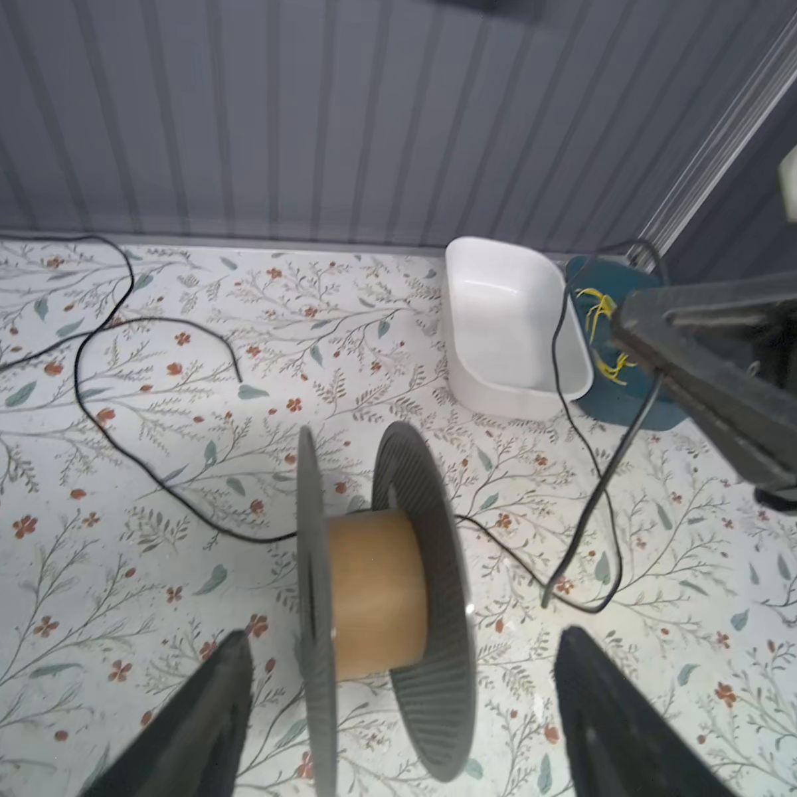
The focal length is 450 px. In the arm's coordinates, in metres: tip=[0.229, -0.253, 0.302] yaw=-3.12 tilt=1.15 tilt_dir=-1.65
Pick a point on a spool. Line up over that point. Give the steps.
Spool: pixel (374, 593)
Spot straight below the gripper: (330, 724)
Offset right in the image ≈ 0.017 m
Offset up in the image ≈ 0.053 m
Image right, in the arm's axes = (cos(yaw), sin(yaw)) = (cos(-3.12), sin(-3.12)) = (-1.000, -0.022)
Image up, in the arm's axes = (-sin(yaw), cos(yaw)) = (0.022, -1.000)
Move = offset right × image right + offset up × image up = 0.017 × (-1.000, -0.022) + 0.053 × (0.022, -1.000) = (-0.016, -0.053) m
Goal = tip + move = (0.229, -0.253) + (-0.016, -0.053) = (0.213, -0.306) m
Length of the move = √((-0.016)² + (-0.053)²) = 0.055 m
Lined up already (within 0.02 m)? 0.055 ≥ 0.02, so no
